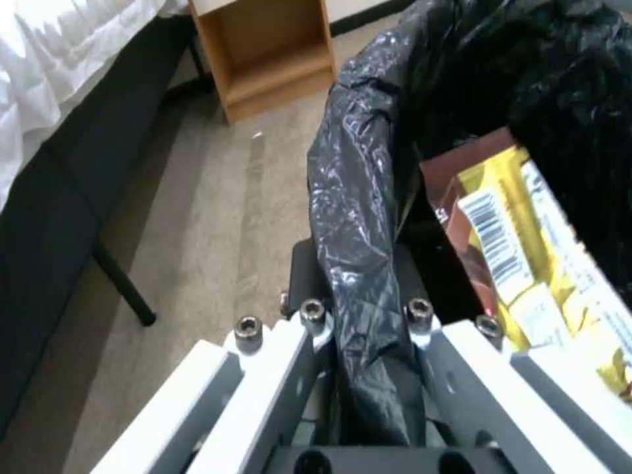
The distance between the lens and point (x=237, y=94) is 113 centimeters.
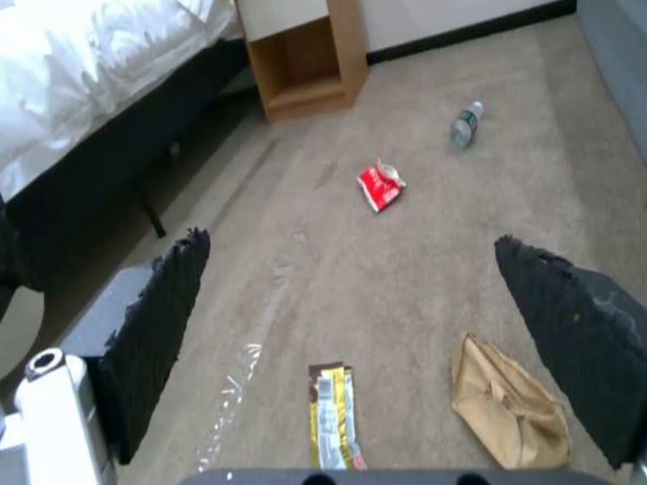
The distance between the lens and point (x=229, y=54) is 151 centimeters.
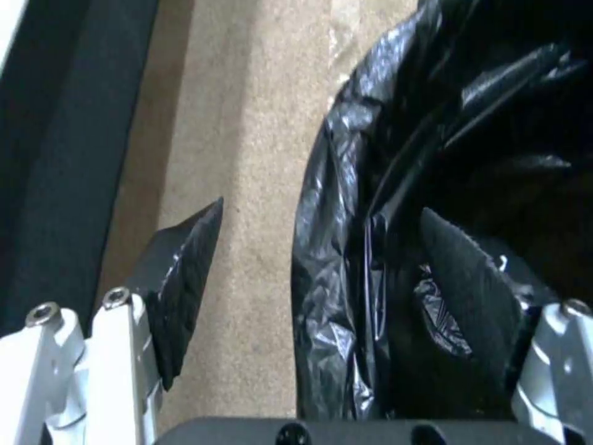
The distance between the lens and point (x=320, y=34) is 51 centimeters.
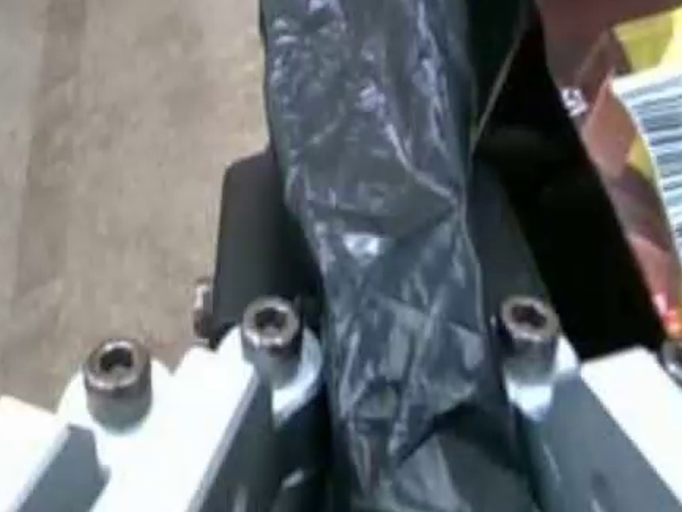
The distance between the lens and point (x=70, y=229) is 65 centimeters.
